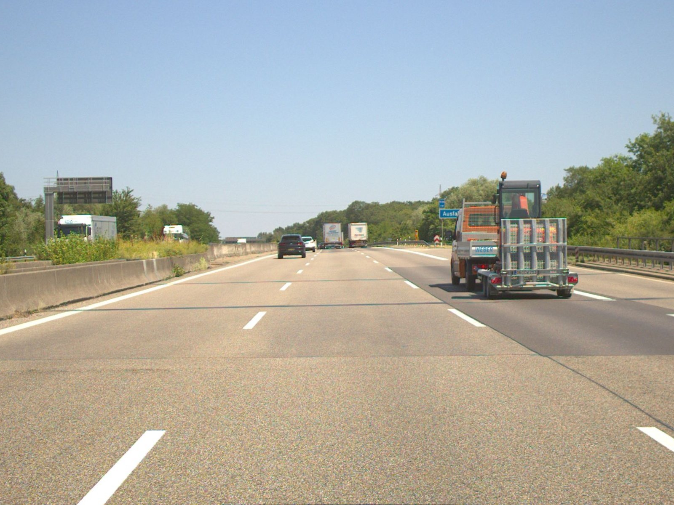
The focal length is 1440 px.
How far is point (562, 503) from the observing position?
828cm

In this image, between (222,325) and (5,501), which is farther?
(222,325)

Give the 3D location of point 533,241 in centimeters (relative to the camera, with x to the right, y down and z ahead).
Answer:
(433, -24, 3179)

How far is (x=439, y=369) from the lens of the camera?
53.9 ft

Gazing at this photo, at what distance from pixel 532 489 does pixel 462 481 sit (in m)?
0.51

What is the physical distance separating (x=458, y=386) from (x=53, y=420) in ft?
14.2

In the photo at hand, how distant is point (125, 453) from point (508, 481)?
2.78m

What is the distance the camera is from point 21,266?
99.8 feet

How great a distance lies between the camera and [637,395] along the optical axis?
13.6 m

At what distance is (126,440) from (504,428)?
2943mm

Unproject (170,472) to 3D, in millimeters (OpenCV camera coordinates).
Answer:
(-1075, 1414, 9350)

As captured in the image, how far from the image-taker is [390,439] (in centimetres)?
1087

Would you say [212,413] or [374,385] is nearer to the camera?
[212,413]

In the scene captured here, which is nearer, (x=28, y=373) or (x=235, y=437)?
(x=235, y=437)

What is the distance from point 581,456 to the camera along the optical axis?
10022mm

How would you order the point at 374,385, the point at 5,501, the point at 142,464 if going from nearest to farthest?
the point at 5,501
the point at 142,464
the point at 374,385

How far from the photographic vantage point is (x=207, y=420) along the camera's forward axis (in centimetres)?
1199

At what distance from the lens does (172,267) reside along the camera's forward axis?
171 feet

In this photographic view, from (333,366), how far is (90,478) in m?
7.61

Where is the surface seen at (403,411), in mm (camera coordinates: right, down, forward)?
(581, 1372, 12539)

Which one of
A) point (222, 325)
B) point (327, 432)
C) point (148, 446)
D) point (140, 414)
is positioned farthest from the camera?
point (222, 325)

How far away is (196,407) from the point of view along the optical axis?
42.0 ft

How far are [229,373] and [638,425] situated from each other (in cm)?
564
